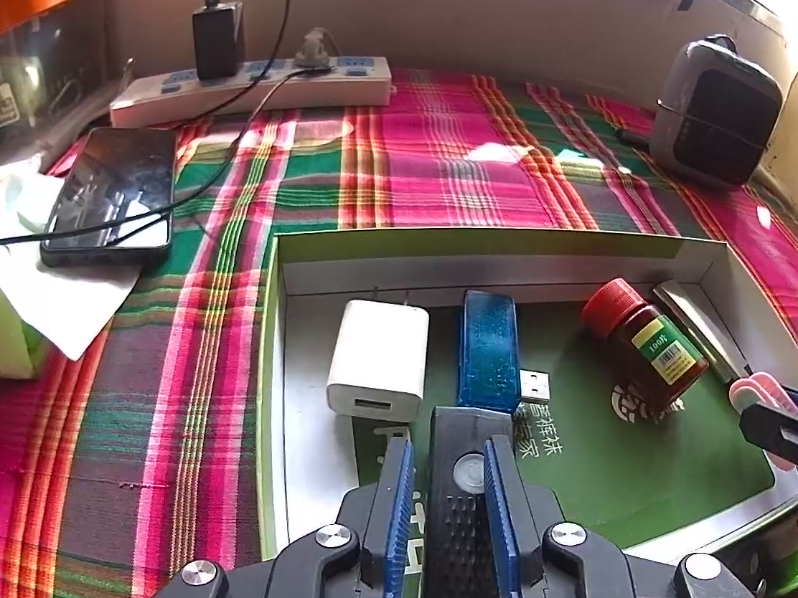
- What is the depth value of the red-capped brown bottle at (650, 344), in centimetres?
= 16.6
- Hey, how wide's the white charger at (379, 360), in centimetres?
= 3.2
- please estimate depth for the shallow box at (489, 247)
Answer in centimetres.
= 19.0
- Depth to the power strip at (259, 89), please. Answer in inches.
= 11.8
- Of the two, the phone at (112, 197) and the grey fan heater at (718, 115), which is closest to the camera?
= phone
